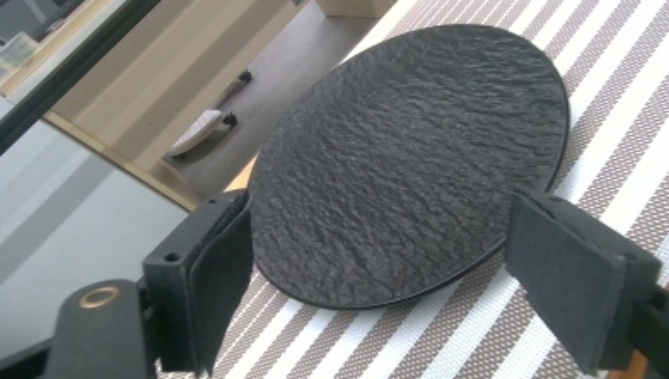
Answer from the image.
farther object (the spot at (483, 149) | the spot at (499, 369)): The spot at (483, 149)
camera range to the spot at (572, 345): 3.0 in
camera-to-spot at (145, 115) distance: 46.1 in
